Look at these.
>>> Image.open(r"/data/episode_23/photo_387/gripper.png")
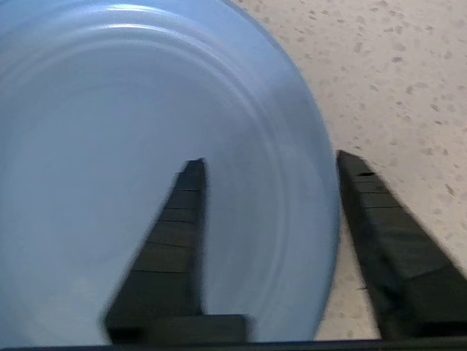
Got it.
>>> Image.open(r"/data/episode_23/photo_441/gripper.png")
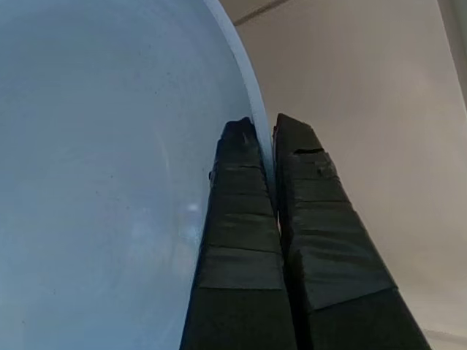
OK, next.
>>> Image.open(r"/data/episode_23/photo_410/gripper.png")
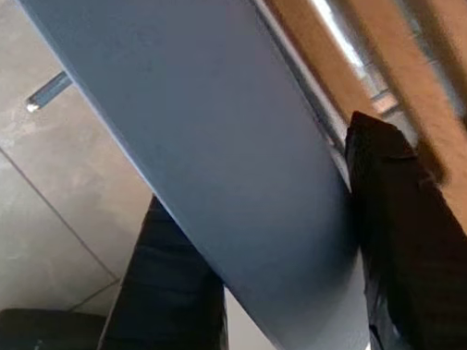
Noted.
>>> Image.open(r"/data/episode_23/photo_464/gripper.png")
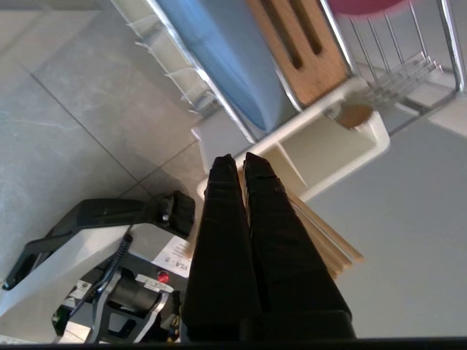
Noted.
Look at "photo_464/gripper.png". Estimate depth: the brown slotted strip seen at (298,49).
25.1 cm
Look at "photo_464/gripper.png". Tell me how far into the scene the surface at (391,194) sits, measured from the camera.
38.3 cm
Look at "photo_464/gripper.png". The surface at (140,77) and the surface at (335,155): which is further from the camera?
the surface at (140,77)
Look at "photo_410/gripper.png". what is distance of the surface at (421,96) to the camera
17.8 cm
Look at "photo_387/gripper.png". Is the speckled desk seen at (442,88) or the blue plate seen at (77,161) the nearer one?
the speckled desk
